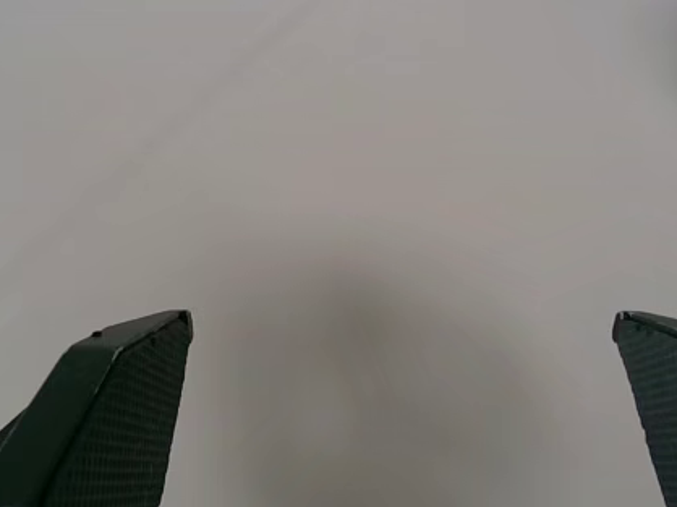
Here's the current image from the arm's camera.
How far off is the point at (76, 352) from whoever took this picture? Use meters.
0.076
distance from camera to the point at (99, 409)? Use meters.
0.068
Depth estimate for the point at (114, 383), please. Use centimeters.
7.1
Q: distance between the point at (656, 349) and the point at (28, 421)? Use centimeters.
8.2
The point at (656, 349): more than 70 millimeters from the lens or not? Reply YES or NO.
YES
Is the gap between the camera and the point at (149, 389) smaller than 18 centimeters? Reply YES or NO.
YES
